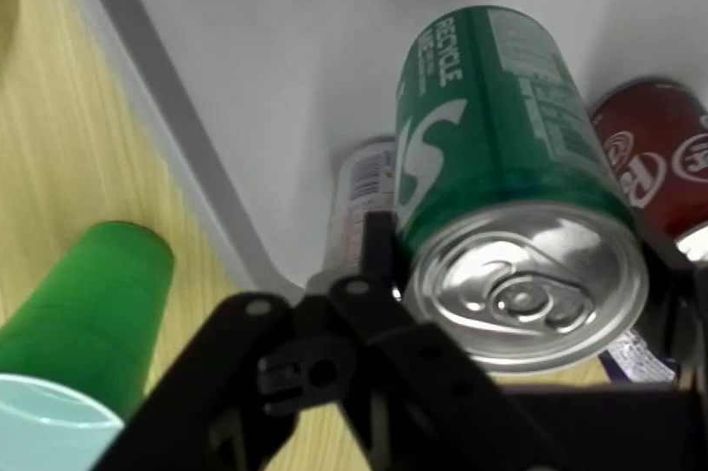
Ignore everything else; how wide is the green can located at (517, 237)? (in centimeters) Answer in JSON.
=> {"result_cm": 4.9}
